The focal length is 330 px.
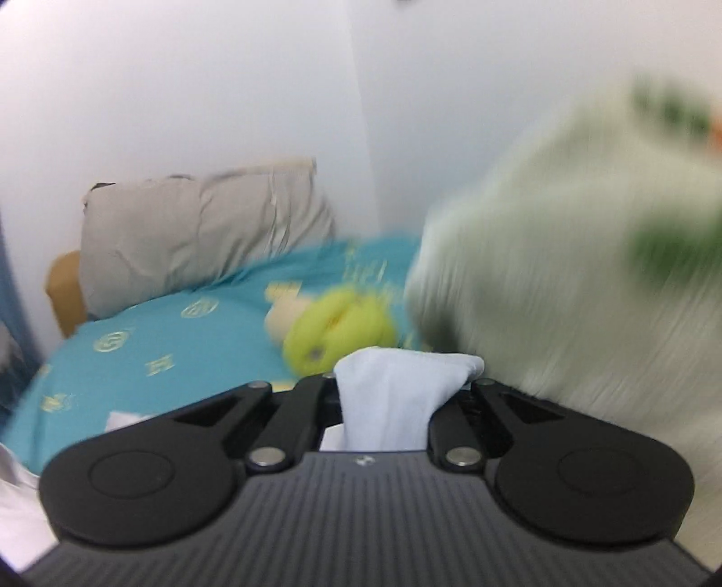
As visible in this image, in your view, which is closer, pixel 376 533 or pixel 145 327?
pixel 376 533

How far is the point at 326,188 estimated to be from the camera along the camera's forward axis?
106.6cm

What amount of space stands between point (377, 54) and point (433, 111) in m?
0.309

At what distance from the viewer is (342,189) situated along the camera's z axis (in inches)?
43.24

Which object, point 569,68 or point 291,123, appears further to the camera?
point 291,123

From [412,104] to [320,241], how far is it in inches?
19.53

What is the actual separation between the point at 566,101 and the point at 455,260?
2.075 feet

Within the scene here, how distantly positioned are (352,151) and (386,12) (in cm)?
50.0

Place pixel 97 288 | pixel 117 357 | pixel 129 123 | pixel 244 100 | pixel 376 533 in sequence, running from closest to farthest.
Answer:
pixel 376 533, pixel 117 357, pixel 97 288, pixel 129 123, pixel 244 100

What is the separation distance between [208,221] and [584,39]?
87.6cm

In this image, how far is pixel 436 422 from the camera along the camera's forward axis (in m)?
0.069

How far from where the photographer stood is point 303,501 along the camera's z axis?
4.5 centimetres

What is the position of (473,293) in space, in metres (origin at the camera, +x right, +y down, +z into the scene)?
(0.035, 0.005, 0.104)

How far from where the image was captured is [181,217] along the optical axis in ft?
2.196

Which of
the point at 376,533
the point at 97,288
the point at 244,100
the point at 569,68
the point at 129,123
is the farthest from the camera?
the point at 244,100

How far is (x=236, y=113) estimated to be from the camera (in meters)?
0.868

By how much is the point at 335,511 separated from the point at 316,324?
0.274 m

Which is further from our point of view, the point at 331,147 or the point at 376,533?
the point at 331,147

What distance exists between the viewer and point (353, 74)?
103.1 cm

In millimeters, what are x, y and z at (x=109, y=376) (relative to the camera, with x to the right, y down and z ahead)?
(-352, 134, 346)

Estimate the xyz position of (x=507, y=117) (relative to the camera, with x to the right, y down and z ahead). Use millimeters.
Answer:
(316, -360, 641)

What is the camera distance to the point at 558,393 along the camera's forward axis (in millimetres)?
76

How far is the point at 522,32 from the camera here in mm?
504
